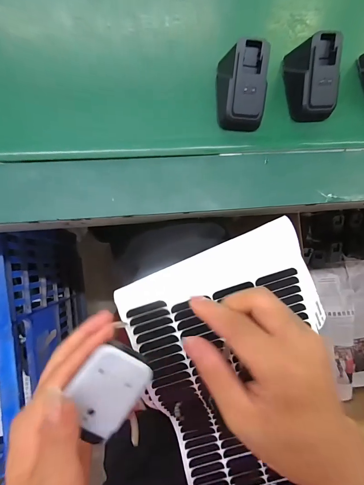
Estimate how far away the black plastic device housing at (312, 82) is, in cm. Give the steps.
Edge pixels: (318, 31), (311, 122)
Physical size ≈ 8.5 cm
Size in the image = √((318 − 311)² + (122 − 31)²) = 91 px
Focal length ≈ 270 px
Distance = focal length × physical size ÷ size in the image = 270 × 8.5 ÷ 91 = 25.2 cm
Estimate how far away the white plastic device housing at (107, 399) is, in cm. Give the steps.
Edge pixels: (141, 355), (80, 436)
Physical size ≈ 6.9 cm
Size in the image = √((141 − 80)² + (436 − 355)²) = 101 px
Distance = focal length × physical size ÷ size in the image = 270 × 6.9 ÷ 101 = 18.4 cm
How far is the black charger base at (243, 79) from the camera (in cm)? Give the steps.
Edge pixels: (245, 38), (237, 131)
Physical size ≈ 8.4 cm
Size in the image = √((245 − 237)² + (131 − 38)²) = 93 px
Distance = focal length × physical size ÷ size in the image = 270 × 8.4 ÷ 93 = 24.4 cm
